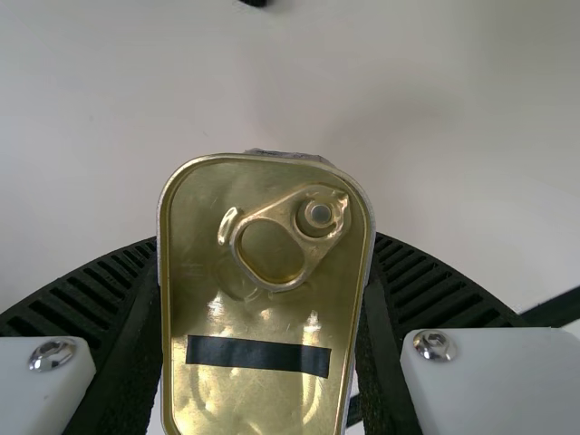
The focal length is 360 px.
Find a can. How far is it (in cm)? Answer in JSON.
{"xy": [266, 231], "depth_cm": 9.1}
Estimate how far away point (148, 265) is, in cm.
9.8
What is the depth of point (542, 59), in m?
0.196
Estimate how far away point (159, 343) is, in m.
0.093
